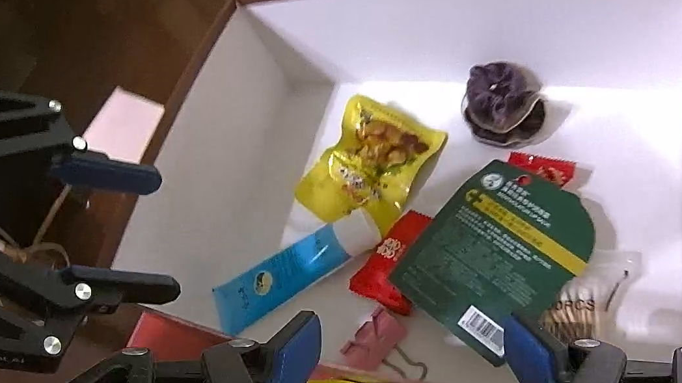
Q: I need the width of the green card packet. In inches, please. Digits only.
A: 4.2
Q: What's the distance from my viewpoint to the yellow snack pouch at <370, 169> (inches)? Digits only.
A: 13.5
